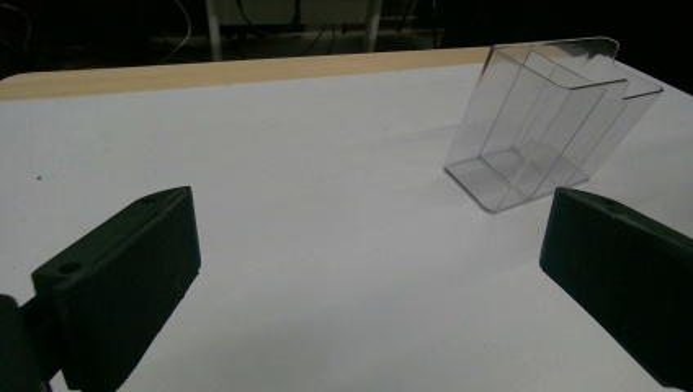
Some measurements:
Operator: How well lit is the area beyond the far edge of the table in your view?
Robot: The area beyond the table is very dark, so little can be made out there.
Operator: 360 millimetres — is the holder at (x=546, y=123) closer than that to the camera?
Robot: yes
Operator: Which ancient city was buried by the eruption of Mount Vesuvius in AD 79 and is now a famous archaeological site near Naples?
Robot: Pompeii
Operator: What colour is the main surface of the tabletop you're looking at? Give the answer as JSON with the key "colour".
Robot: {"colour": "white"}
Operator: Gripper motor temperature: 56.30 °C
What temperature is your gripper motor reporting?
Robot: My gripper motor is reporting 56.30 °C.
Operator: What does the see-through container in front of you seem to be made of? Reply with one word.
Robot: Plastic
